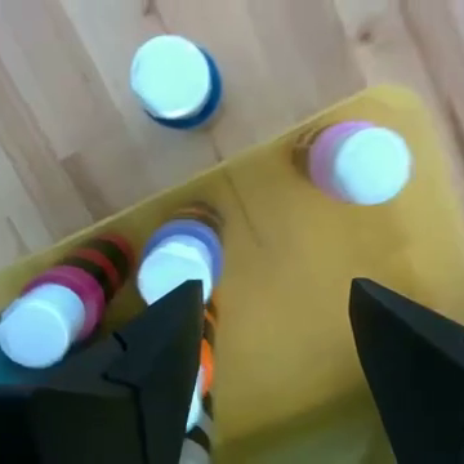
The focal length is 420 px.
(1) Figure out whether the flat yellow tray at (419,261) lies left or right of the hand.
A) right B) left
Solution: A)
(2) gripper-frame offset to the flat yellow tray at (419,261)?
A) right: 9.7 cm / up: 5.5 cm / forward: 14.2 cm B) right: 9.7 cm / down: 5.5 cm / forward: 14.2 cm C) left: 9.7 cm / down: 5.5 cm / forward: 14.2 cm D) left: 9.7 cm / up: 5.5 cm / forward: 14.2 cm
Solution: B)
